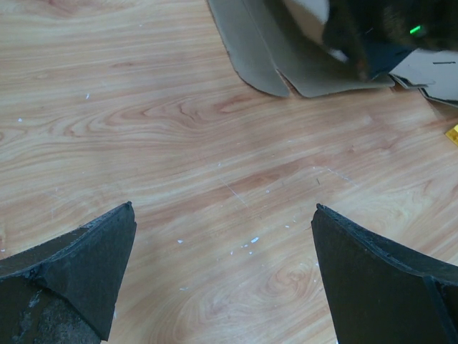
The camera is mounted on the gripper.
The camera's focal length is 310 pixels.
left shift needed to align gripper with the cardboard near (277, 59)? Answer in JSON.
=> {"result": false}
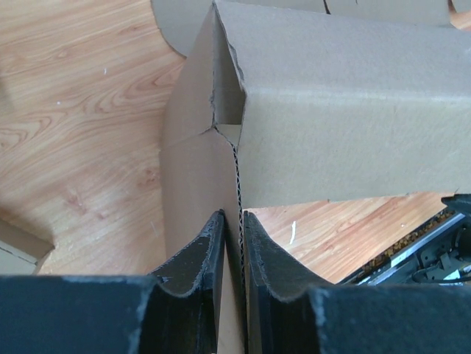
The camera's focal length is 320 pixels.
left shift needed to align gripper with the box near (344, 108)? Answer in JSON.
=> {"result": false}
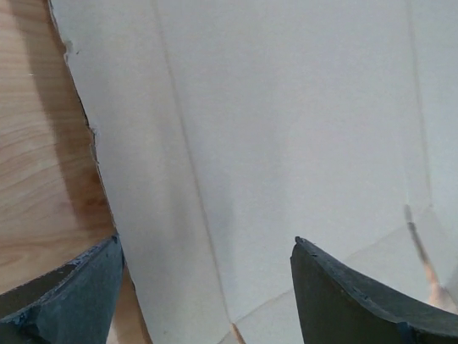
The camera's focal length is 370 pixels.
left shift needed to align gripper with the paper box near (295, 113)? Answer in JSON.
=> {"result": false}
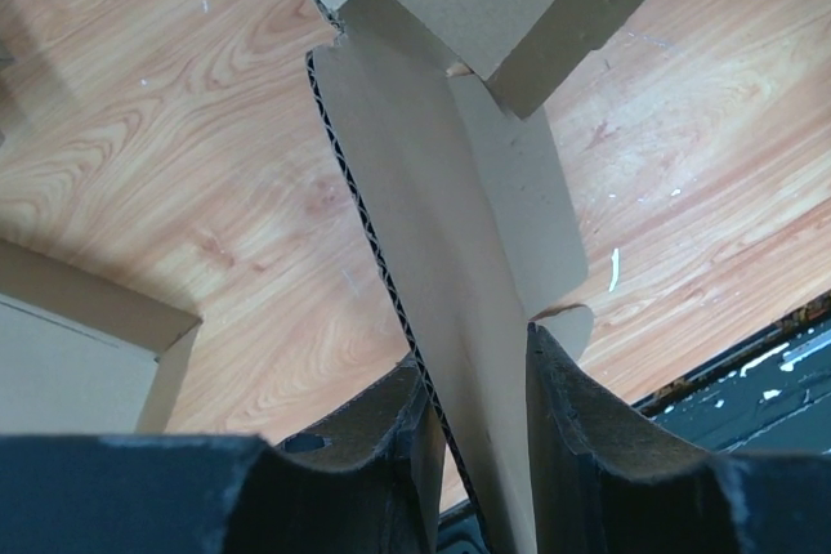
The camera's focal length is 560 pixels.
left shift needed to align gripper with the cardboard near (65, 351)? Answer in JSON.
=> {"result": true}
